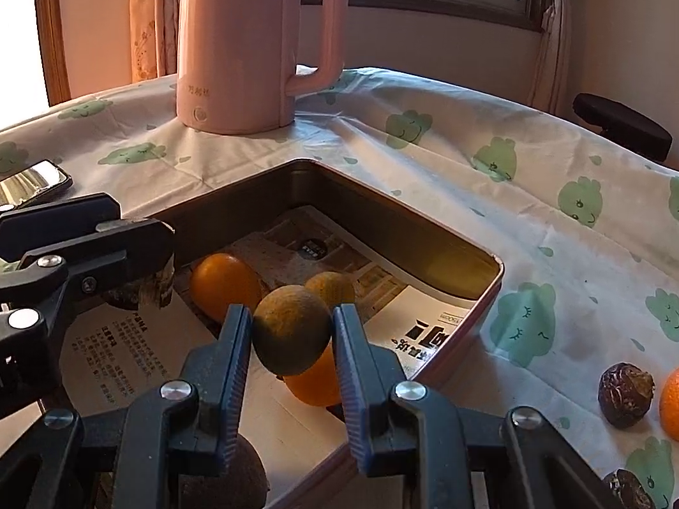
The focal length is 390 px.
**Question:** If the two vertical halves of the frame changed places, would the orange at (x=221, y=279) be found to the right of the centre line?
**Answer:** Yes

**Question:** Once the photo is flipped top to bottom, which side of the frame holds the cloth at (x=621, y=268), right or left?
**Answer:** Right

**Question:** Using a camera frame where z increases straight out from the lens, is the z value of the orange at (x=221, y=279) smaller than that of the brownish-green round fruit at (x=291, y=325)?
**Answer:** No

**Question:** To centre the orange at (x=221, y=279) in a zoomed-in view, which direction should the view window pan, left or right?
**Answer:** Left

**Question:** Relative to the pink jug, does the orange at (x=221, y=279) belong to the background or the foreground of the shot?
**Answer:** The foreground

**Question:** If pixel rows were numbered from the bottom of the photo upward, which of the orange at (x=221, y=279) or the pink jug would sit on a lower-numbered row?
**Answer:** The orange

